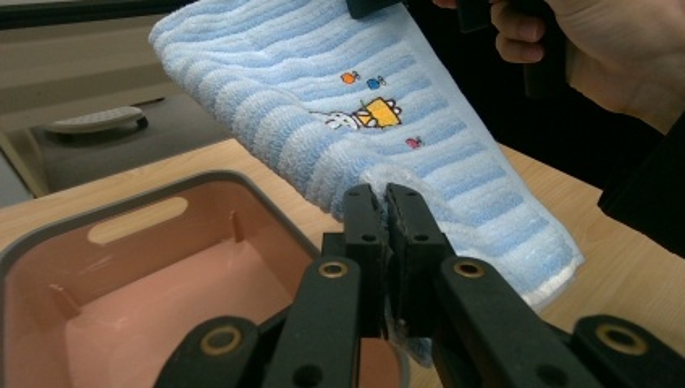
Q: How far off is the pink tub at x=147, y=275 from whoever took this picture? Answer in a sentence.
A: Looking through the camera, the pink tub at x=147, y=275 is about 0.348 meters away.
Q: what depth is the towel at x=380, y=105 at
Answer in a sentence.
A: The camera sees the towel at x=380, y=105 at a depth of 0.200 meters.
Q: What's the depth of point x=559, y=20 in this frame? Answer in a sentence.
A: The scene depth at point x=559, y=20 is 0.189 meters.
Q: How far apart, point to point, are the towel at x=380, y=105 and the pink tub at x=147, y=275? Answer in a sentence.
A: Going straight from the towel at x=380, y=105 to the pink tub at x=147, y=275 covers 0.293 meters.
